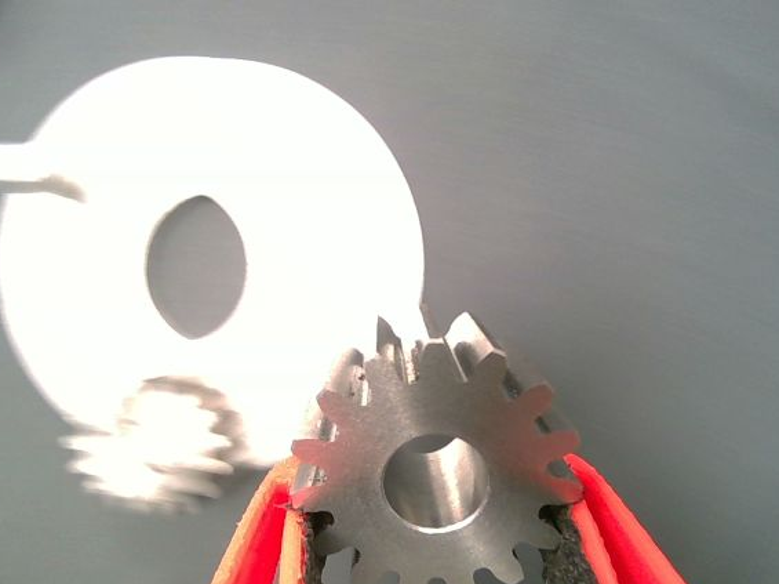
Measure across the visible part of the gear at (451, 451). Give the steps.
Real size ~ 3.4 cm
Opposite edges: (356, 559), (515, 381)
Size in pixels = sqrt((515 - 356)**2 + (559 - 381)**2) = 239 px
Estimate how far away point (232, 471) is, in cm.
18.2
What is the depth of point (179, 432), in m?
0.17
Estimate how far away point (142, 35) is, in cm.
18.3
